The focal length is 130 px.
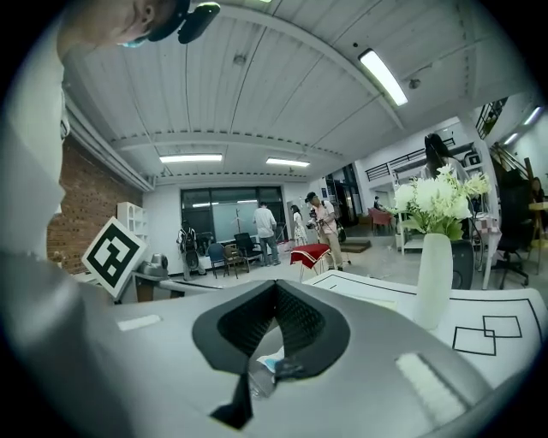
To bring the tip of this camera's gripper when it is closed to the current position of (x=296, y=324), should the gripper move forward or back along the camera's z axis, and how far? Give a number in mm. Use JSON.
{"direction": "back", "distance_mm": 26}

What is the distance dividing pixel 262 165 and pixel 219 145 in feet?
4.868

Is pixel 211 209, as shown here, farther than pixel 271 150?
Yes

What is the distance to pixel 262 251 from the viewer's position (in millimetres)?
3163

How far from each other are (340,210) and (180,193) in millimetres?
5586

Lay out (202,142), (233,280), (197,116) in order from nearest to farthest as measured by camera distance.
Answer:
1. (197,116)
2. (202,142)
3. (233,280)

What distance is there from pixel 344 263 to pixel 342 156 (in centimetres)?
294.8

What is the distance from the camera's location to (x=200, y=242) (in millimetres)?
3454

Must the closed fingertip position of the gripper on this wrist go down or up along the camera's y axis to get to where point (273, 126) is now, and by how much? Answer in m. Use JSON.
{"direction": "up", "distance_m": 1.719}

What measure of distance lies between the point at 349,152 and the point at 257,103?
9.561 feet

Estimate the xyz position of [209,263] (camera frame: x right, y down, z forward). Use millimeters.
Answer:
(-1826, 1243, 3195)

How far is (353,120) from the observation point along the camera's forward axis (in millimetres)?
1905

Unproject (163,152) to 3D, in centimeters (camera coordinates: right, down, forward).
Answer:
(-230.7, -134.2, 198.9)

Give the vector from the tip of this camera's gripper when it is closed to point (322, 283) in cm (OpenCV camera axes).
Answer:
(19.6, 21.6, 37.0)

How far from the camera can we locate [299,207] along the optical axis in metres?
4.186

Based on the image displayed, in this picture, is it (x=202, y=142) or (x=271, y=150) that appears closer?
(x=202, y=142)

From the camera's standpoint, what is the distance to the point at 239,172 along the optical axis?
3757mm

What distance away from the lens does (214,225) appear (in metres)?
3.713

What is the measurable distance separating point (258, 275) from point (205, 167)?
302.0cm

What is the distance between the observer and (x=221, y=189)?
3.957 m

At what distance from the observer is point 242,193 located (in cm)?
424.3

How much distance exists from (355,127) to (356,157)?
1.117 metres

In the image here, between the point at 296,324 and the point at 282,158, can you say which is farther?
the point at 282,158

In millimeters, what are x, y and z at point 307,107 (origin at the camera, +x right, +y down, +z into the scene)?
(506, -1765, 1657)

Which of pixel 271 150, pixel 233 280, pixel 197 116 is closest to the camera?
pixel 197 116

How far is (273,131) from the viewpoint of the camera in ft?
7.191

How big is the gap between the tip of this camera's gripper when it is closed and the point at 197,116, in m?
2.416
